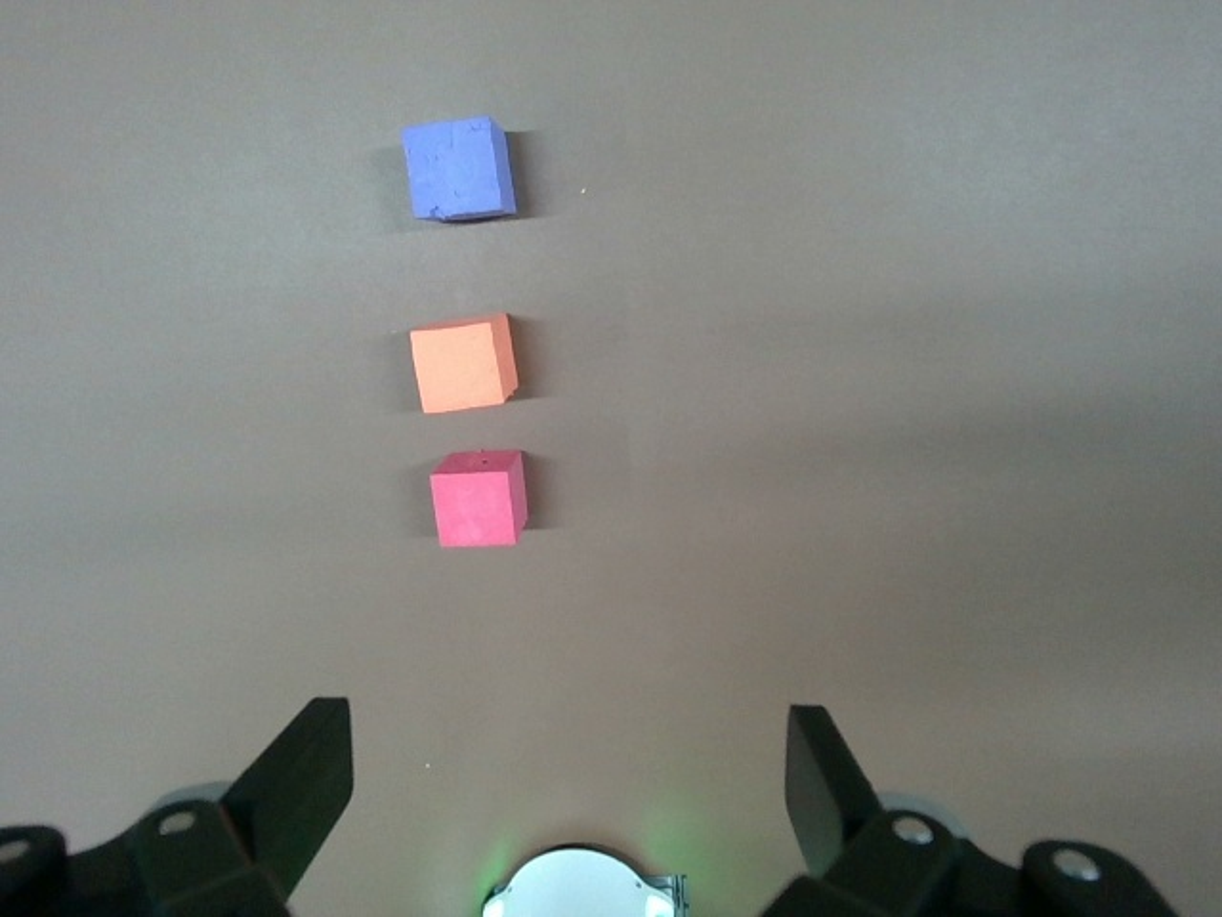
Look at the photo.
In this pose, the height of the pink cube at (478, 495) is 59 millimeters.
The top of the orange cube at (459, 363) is 63 millimeters above the work surface.
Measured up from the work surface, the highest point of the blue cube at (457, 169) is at 60 millimeters.
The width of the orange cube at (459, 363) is 71 millimeters.
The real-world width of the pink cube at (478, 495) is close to 68 millimeters.
